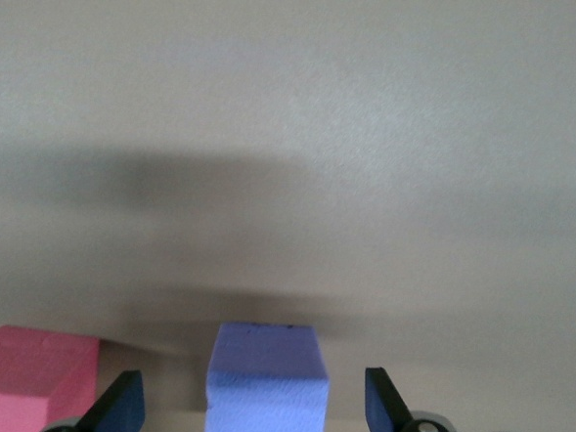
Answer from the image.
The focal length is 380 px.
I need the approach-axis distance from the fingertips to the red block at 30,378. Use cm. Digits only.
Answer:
2.5
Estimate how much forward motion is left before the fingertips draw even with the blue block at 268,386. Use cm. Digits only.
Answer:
0.8
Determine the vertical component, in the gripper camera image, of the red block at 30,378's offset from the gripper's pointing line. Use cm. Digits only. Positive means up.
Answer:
-1.5
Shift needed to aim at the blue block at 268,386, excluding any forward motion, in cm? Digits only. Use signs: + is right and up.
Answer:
(+0.6, -1.0)
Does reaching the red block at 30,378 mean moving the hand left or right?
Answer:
left
